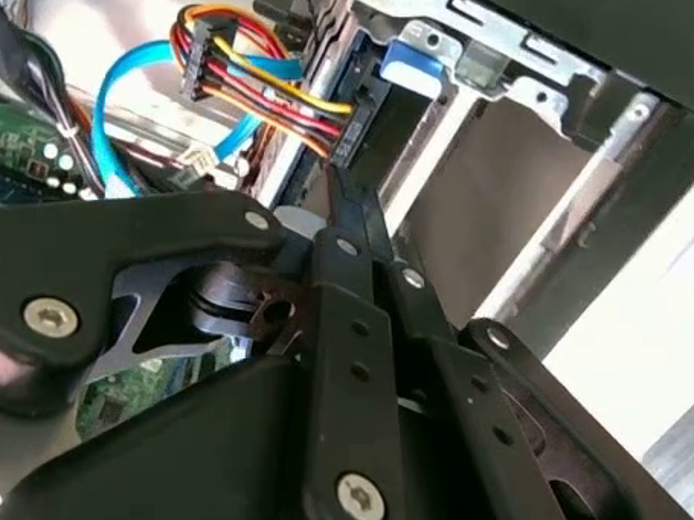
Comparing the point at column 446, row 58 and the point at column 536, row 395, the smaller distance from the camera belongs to the point at column 536, row 395.
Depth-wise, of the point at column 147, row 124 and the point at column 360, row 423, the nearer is the point at column 360, row 423.
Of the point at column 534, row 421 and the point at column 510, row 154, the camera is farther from the point at column 510, row 154.
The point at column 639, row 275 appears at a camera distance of 40.1 centimetres.
